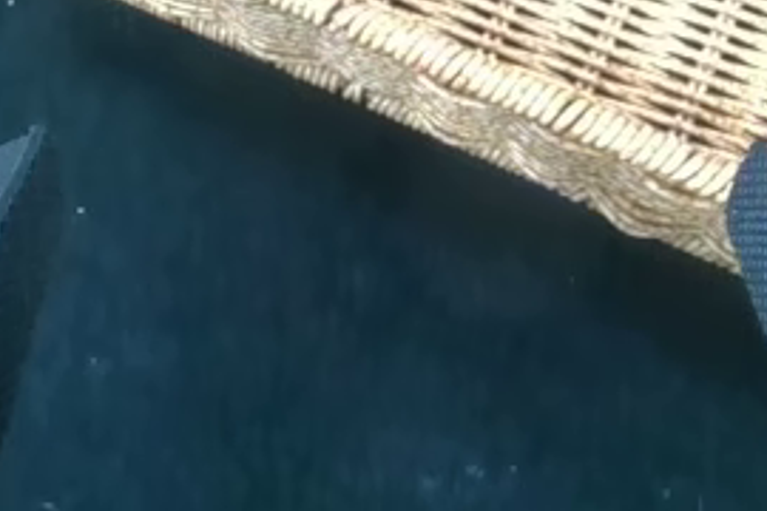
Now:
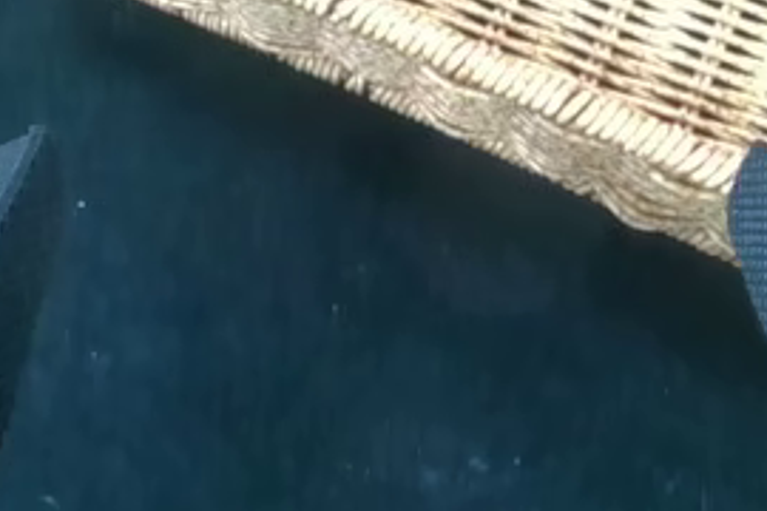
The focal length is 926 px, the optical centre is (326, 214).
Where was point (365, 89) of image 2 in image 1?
[362, 97]
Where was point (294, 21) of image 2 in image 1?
[292, 29]
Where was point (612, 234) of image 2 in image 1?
[608, 241]
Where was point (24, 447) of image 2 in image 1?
[22, 453]
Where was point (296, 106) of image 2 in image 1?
[294, 115]
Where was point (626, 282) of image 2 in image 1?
[622, 289]
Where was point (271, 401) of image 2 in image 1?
[269, 408]
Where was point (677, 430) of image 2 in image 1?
[673, 436]
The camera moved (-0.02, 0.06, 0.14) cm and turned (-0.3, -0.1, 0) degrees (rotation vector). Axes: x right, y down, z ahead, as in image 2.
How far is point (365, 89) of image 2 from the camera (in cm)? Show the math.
Same point in image 1: (362, 97)
Lens distortion: small
With the camera's turn undone = (362, 97) rotated by (0.3, 0.1, 0) degrees = (364, 92)
Shift in y = 92 - 89 = 3 px, too small to triangulate
Estimated depth ≈ 26.4 cm
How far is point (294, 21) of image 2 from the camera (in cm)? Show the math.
Same point in image 1: (292, 29)
Lens distortion: small
With the camera's turn undone = (292, 29) rotated by (0.3, 0.1, 0) degrees = (294, 24)
Shift in y = 24 - 21 = 3 px, too small to triangulate
Estimated depth ≈ 23.6 cm
